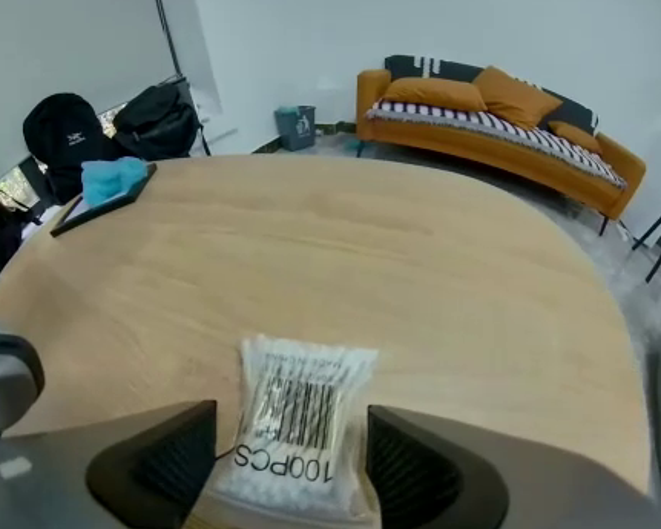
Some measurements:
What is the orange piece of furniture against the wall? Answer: A sofa
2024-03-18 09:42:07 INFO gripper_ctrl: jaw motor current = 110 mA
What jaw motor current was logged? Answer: 110 mA
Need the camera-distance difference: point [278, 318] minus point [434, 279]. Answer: -2.6cm.
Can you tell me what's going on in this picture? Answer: A gripper's two dark jaws are on either side of a clear packet of cotton swabs at a round wooden table, with bags, a bin and a sofa in the background.
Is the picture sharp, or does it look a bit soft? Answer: It looks a bit soft, though the main objects are still easy to make out.
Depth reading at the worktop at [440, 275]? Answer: 17.8cm.
